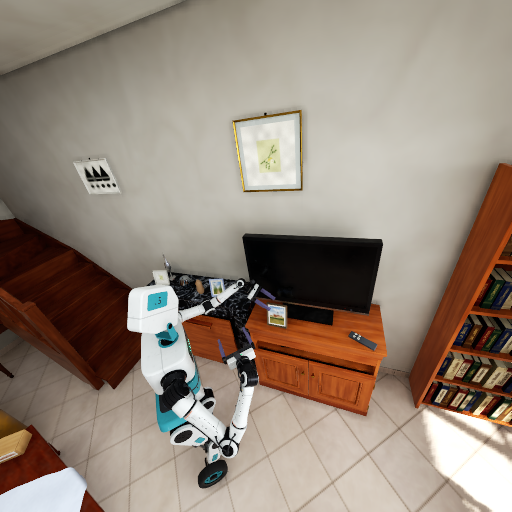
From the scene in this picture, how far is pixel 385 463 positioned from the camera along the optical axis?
1.543 meters

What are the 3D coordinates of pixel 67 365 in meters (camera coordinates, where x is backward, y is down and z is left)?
(-2.215, 1.115, 1.919)

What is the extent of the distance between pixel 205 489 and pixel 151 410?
0.820 meters

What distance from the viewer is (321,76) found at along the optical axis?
1.101 m

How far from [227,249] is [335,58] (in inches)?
55.13

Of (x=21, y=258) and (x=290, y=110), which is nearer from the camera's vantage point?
(x=290, y=110)

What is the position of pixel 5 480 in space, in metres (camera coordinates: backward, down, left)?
(-1.400, 1.445, 1.612)

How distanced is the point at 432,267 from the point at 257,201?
124.0cm

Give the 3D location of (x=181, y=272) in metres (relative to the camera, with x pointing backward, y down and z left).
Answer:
(-2.304, 0.175, 0.789)

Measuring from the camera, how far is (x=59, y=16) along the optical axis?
1102 millimetres

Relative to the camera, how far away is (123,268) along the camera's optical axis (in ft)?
8.648

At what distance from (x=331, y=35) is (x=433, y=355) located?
2036 mm

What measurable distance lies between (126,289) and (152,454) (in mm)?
1782

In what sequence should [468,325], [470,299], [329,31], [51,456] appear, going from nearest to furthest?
[329,31]
[470,299]
[468,325]
[51,456]

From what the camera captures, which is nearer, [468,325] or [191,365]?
[191,365]

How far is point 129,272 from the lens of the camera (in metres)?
2.638

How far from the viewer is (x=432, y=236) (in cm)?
131.7

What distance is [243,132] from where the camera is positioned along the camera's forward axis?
4.447ft

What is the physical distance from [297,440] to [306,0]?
2708 mm

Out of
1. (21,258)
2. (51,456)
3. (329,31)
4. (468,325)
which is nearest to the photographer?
(329,31)

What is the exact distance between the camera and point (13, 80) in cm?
173.5

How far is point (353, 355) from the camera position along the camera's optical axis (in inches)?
57.86
